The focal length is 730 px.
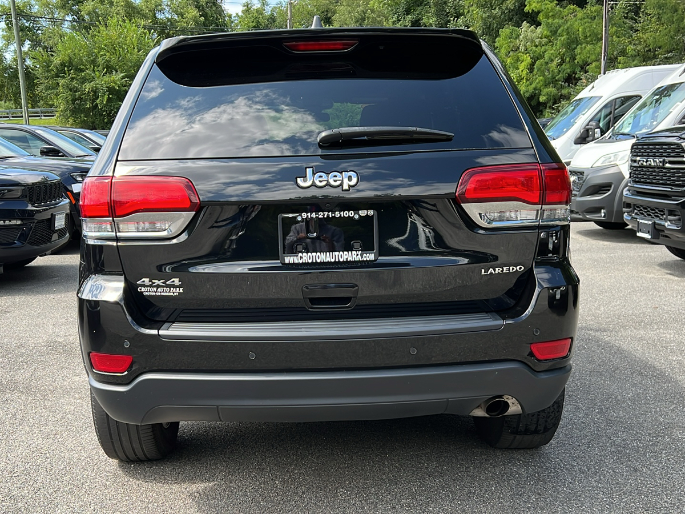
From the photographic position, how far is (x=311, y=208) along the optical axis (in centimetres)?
261

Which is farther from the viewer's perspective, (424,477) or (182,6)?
(182,6)

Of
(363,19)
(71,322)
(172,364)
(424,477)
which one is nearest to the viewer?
(172,364)

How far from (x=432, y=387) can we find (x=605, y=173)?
8.44m

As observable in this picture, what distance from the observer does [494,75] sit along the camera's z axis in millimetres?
2945

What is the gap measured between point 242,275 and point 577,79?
1241 inches

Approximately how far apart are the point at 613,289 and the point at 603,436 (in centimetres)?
369

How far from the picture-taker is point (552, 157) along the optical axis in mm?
2780

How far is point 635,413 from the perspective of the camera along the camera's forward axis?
3909 mm

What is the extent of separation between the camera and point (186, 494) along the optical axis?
303 centimetres

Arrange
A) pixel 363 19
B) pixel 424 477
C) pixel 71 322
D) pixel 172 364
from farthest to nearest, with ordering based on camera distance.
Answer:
pixel 363 19 > pixel 71 322 > pixel 424 477 > pixel 172 364

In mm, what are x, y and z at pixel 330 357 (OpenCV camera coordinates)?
(-44, 359, 2610)

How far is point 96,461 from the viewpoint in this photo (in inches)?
131

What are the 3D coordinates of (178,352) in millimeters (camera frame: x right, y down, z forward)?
(-585, 340, 2601)

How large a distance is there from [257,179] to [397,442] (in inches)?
63.5

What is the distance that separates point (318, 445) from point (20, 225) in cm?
479

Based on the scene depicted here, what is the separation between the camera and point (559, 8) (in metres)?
32.0

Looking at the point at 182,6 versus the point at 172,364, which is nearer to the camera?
the point at 172,364

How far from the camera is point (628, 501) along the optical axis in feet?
9.79

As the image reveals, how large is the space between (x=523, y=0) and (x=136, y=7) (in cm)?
4662

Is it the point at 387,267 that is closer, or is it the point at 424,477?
the point at 387,267

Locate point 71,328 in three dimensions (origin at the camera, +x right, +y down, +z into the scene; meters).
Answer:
(-2.13, 0.56, 5.67)

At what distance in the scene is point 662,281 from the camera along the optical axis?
7472 millimetres
